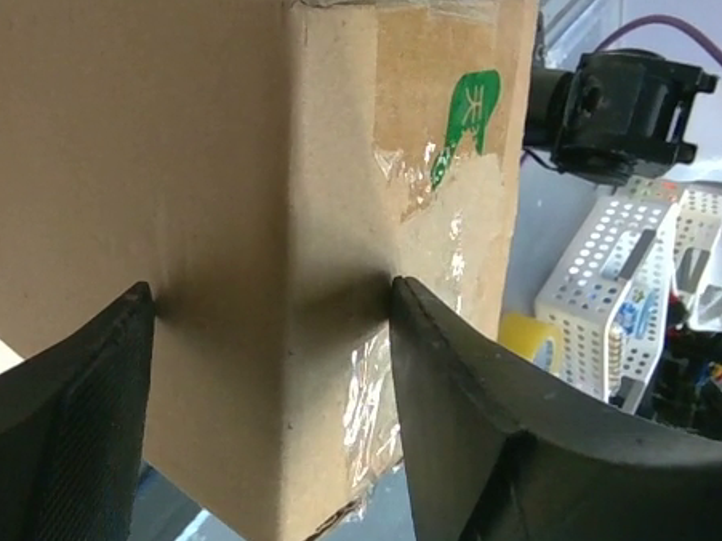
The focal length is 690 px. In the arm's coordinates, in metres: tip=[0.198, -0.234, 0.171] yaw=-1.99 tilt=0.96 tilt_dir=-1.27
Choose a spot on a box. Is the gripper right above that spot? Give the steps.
Box: pixel (228, 133)
Going straight down, the gripper lands at: (275, 294)
Gap right in the image ≈ -0.017 m
Gap up in the image ≈ 0.038 m
Image right, in the arm's axes = (cos(yaw), sin(yaw)) = (cos(-1.99), sin(-1.99)) = (-0.407, -0.913)
Image up, in the arm's axes = (-sin(yaw), cos(yaw)) = (0.913, -0.407)
Move = gap right * image right + gap up * image up = -0.017 * (-0.407, -0.913) + 0.038 * (0.913, -0.407) = (0.042, 0.000) m
Goal = tip + move = (0.198, -0.234) + (0.042, 0.000) = (0.240, -0.234) m
Length of the move = sqrt(0.042^2 + 0.000^2) = 0.042 m
Lined up (within 0.02 m)? 0.042 >= 0.02, so no
